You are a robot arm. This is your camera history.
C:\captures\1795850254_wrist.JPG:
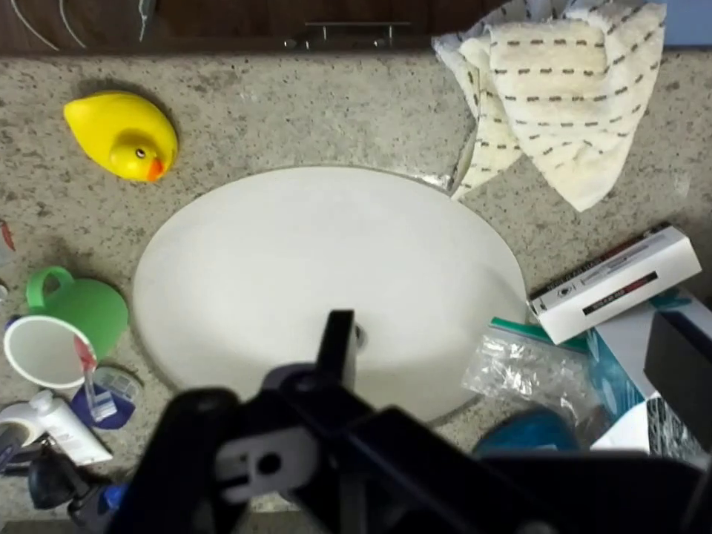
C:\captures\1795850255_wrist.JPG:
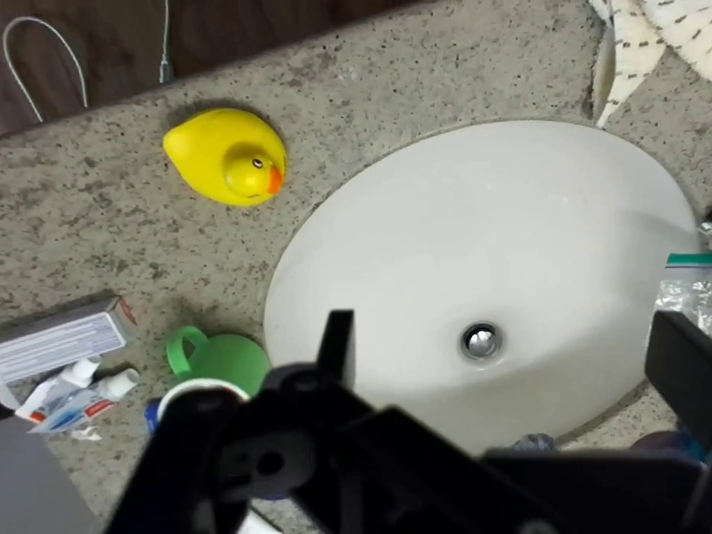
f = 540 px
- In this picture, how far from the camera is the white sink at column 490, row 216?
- approximately 0.494 m
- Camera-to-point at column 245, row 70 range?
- approximately 0.428 m
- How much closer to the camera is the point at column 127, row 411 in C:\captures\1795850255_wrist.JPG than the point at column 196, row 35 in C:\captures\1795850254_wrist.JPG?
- 0.801 m
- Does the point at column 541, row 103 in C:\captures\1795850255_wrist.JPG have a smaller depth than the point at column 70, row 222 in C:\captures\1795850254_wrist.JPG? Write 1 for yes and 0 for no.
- 1
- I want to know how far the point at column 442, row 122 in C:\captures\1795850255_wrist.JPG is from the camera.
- approximately 0.445 m
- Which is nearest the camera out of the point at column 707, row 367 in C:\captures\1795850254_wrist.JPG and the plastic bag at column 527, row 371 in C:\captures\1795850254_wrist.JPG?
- the point at column 707, row 367 in C:\captures\1795850254_wrist.JPG
